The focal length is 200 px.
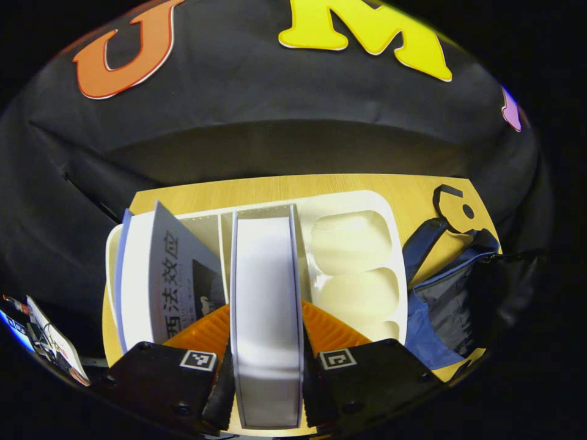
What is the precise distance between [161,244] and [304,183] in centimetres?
37.3

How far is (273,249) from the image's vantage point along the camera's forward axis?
0.127 m

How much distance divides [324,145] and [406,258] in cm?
30.6

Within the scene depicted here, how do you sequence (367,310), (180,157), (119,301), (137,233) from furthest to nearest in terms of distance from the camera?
(180,157) → (367,310) → (137,233) → (119,301)

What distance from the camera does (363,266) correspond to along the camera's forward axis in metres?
0.180

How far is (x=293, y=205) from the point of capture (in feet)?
0.609

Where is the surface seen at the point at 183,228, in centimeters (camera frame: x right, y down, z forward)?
(-9.9, 0.9, 15.5)

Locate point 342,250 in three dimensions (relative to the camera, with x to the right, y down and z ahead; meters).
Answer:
(0.050, 0.034, 0.187)

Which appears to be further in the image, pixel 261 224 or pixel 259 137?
pixel 259 137

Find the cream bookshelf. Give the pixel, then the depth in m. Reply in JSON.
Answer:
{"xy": [365, 244], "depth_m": 0.189}

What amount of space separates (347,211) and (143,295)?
18.8cm

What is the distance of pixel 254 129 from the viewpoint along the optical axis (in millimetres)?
319

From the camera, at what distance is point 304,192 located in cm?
43.6

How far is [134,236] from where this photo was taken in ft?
0.346

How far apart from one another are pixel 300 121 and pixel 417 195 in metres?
0.361

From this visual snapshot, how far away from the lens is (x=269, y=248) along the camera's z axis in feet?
0.416

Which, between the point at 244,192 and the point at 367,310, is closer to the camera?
the point at 367,310

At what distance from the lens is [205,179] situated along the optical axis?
0.435 m
